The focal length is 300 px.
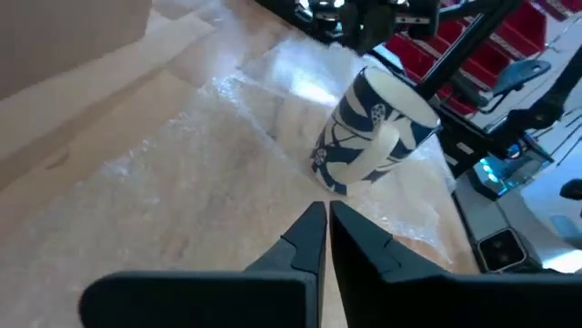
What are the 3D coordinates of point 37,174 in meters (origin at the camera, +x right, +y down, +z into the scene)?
(-0.148, 0.004, 0.169)

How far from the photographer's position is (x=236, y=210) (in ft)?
0.733

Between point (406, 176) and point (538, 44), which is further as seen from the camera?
point (538, 44)

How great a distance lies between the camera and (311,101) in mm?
413

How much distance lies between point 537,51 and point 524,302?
4.050 meters

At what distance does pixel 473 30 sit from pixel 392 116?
51.4cm

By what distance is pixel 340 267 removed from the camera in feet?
0.284

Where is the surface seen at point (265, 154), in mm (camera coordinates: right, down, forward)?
(-27, -13, 284)

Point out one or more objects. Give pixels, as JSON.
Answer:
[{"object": "clear bubble wrap sheet", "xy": [182, 173]}]

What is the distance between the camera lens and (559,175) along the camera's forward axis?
9.625 feet

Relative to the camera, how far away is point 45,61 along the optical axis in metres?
0.205

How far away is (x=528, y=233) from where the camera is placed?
2.609 metres

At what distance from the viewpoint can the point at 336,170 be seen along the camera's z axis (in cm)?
27.6

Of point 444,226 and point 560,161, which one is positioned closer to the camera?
point 444,226

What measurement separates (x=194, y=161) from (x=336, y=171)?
0.416 ft

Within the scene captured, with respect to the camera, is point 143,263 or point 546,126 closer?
point 143,263

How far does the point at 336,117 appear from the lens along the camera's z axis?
26.9 cm

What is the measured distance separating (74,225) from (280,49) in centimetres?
41.0
